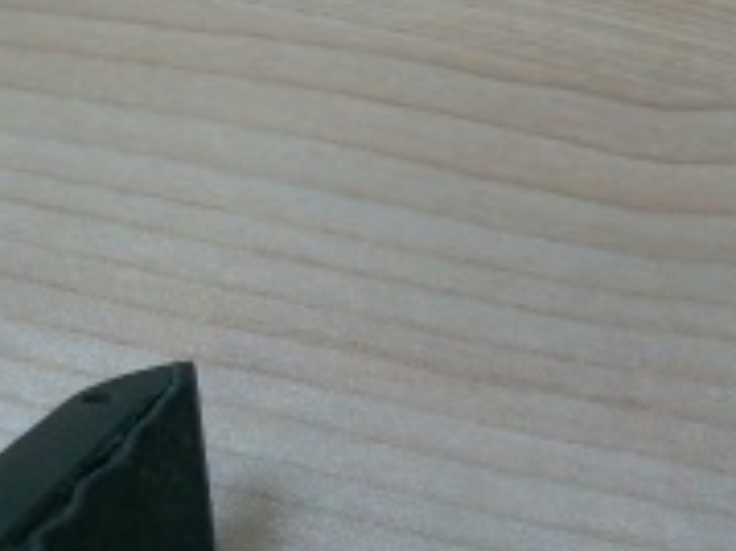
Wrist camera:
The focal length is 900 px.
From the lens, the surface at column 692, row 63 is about 0.130 metres away.
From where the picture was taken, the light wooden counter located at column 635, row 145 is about 0.123 metres away.
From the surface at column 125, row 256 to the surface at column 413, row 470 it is 0.049 metres.
